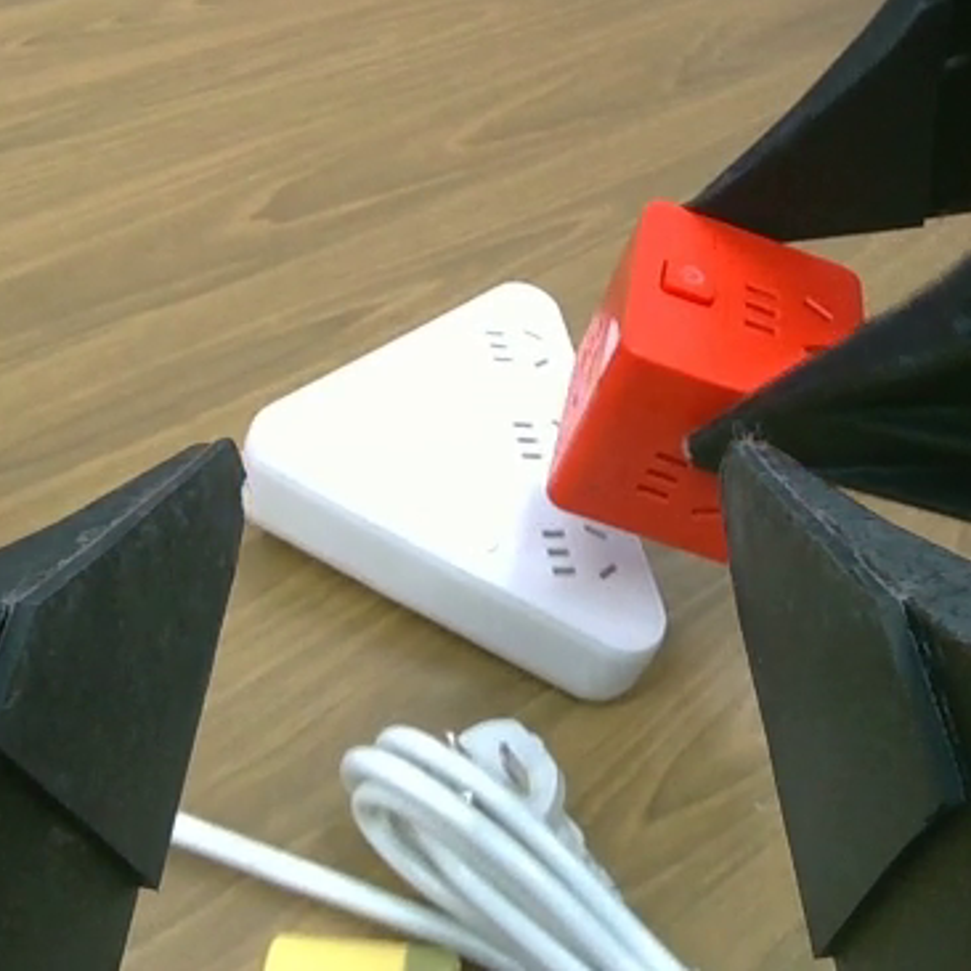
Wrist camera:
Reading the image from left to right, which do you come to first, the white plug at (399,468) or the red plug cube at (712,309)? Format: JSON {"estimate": "the white plug"}
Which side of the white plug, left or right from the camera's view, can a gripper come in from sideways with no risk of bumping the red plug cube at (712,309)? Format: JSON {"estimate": "left"}
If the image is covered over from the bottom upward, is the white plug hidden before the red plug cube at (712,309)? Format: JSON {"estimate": "yes"}
